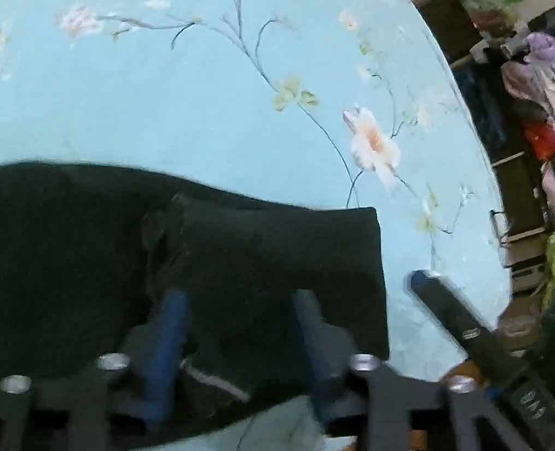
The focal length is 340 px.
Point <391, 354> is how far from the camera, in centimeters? 32.9cm
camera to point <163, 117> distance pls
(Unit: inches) 9.2in
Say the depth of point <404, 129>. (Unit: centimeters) 46.3cm
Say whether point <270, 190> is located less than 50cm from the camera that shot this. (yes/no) Yes
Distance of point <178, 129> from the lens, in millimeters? 239mm
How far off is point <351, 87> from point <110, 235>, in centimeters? 35.6cm
